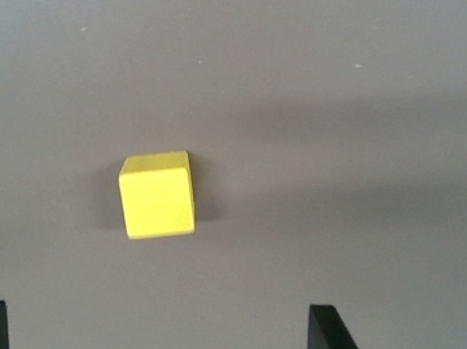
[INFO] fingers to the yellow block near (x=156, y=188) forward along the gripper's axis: 0.199m
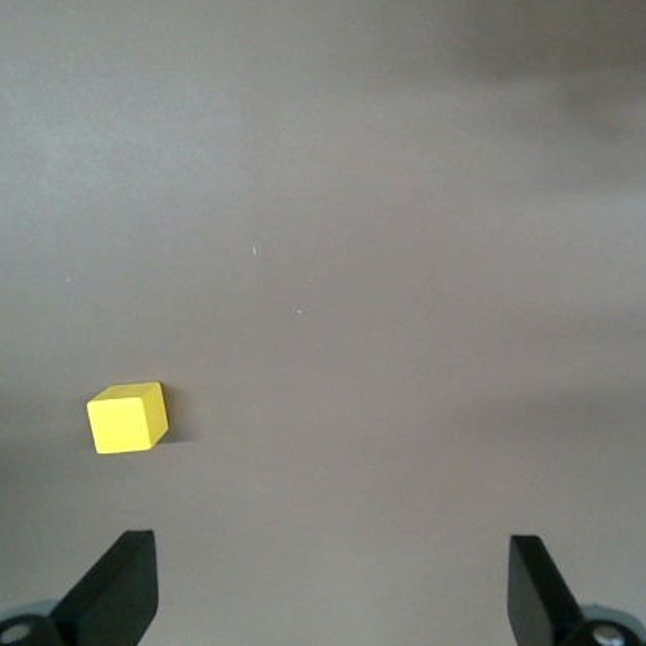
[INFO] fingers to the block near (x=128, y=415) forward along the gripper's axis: 0.351m
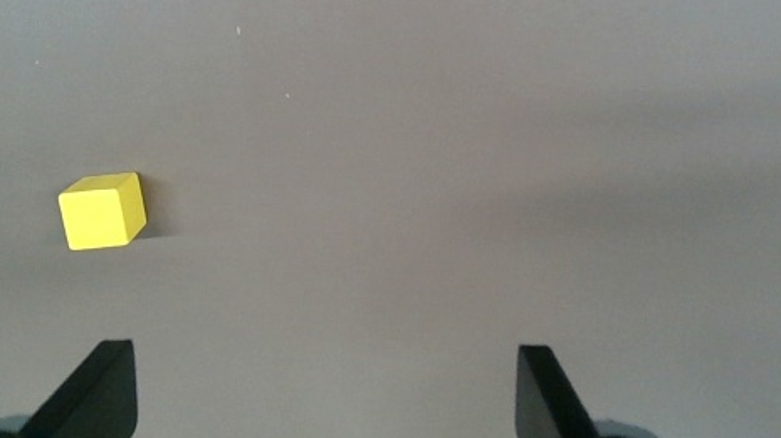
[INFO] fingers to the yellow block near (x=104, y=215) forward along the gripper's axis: 0.352m
